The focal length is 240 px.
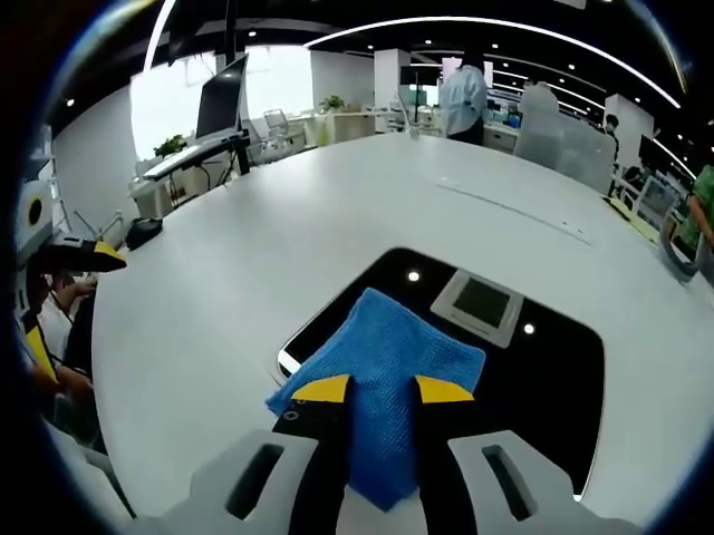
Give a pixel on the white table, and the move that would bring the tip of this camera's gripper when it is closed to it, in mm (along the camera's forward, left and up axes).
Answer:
(223,256), offset (121, 188, 75)

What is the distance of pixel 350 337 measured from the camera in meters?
0.137

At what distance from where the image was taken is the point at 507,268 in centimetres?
22.0

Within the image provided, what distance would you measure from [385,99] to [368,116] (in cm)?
200.6

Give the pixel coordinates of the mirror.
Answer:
(558, 369)

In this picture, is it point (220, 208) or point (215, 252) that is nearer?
point (215, 252)

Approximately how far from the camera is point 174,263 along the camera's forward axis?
245mm

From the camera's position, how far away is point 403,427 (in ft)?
0.307

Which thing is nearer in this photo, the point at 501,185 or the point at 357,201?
the point at 357,201

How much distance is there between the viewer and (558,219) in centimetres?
31.8

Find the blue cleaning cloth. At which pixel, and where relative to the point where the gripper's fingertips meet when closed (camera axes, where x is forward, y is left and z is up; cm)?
(385, 379), offset (-1.4, 0.2, 0.0)

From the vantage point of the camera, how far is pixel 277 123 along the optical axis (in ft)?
10.884

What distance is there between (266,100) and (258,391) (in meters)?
5.673

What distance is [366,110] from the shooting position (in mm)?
4015

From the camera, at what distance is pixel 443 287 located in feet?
0.639

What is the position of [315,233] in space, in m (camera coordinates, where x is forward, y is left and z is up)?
(0.276, 0.064, 0.047)

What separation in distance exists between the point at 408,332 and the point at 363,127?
4875mm

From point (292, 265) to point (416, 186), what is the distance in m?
0.267

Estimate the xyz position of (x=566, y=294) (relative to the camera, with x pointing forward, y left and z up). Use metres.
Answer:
(0.184, -0.211, -0.024)

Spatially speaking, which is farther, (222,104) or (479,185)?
(222,104)
